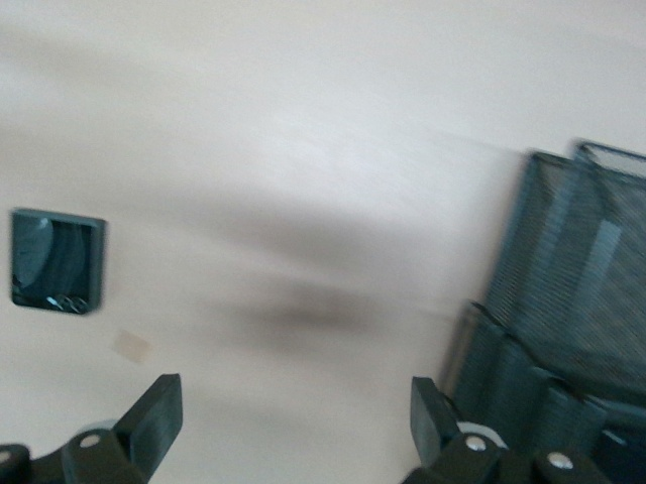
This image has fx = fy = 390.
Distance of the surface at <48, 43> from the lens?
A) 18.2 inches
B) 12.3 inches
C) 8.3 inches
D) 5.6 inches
B
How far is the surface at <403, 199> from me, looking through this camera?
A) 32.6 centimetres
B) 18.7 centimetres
A
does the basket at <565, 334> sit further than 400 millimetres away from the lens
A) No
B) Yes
A
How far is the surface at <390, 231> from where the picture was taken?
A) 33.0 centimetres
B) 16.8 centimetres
A
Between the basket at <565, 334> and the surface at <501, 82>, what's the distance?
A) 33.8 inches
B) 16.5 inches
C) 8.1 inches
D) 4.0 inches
C
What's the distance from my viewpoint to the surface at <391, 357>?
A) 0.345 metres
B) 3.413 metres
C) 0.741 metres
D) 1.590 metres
A
